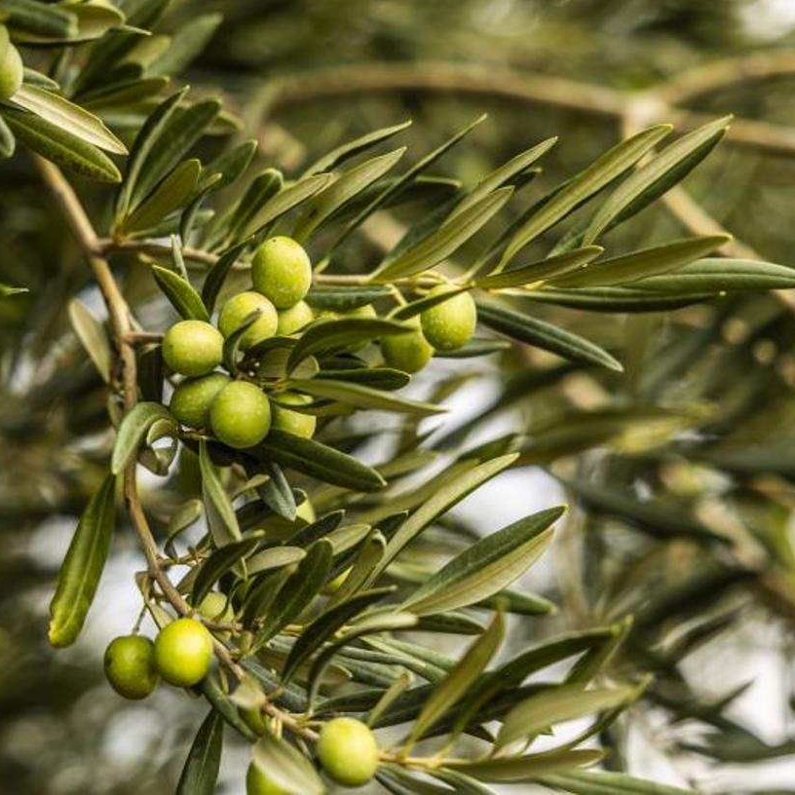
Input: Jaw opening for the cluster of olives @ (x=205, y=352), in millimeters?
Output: 39 millimeters.
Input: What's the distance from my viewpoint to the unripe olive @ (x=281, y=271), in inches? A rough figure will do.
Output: 18 inches.
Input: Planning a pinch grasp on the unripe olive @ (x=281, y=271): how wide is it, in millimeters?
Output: 16 millimeters.
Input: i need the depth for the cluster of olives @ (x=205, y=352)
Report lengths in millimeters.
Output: 458 millimeters.
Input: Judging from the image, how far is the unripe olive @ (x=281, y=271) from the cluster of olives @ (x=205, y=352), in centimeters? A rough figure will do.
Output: 3 centimeters.
